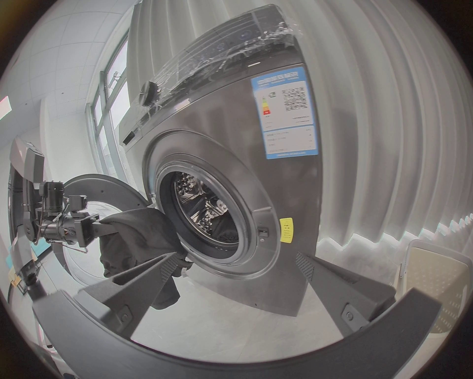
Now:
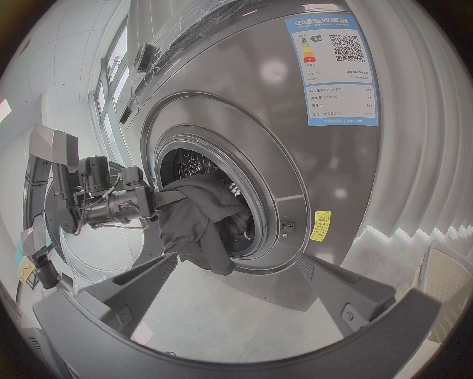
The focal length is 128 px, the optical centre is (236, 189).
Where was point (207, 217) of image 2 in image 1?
moved
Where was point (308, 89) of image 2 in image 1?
[266, 134]
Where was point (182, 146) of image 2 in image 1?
[179, 169]
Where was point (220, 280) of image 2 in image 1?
[212, 290]
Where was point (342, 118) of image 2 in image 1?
[291, 151]
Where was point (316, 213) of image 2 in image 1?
[281, 220]
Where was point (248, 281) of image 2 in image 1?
[238, 287]
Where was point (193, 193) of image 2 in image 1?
moved
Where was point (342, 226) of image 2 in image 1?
[304, 229]
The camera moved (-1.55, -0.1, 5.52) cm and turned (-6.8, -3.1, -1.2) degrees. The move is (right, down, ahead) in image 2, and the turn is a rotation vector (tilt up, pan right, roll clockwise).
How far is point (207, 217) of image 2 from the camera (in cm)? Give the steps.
Same point in image 1: it moved, so can't triangulate
Depth by eye ≈ 22.5 cm
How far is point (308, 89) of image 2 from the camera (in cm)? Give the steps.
Same point in image 1: (266, 134)
Lens distortion: too large to triangulate
Depth by eye ≈ 8.4 cm
